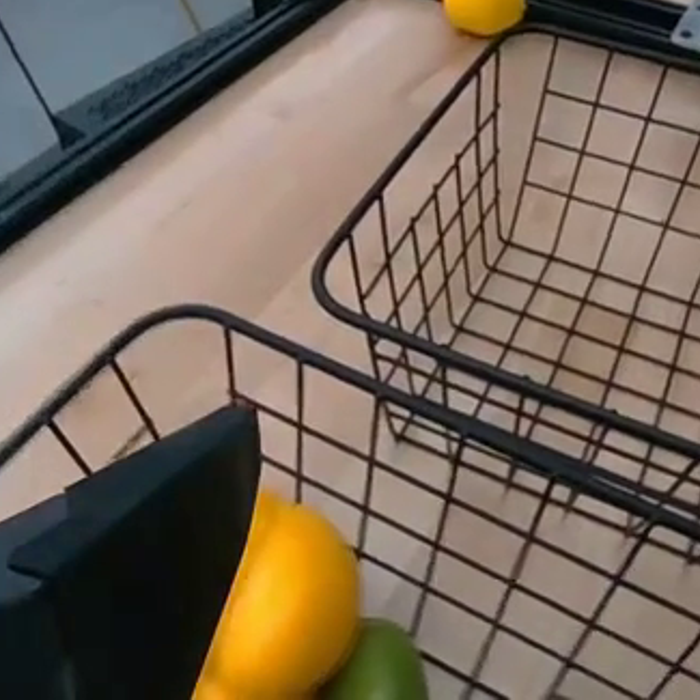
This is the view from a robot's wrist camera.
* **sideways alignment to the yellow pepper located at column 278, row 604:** 2.2 inches to the left
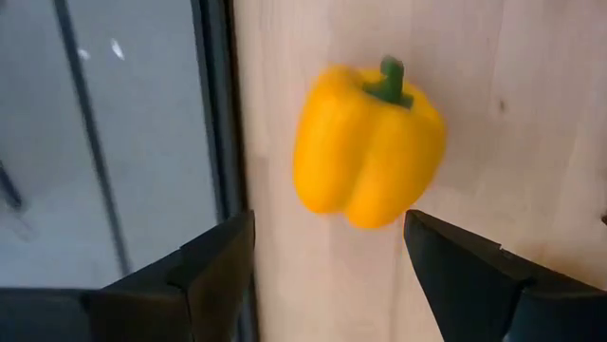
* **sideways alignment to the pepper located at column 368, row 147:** 0.7 inches to the right
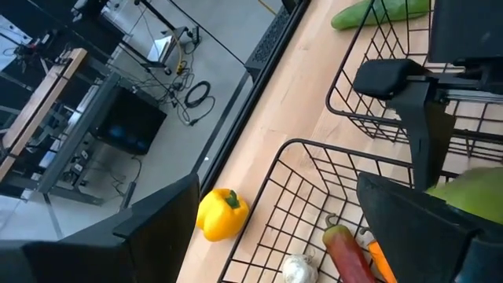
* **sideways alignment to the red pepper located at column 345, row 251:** 3.9 inches to the right
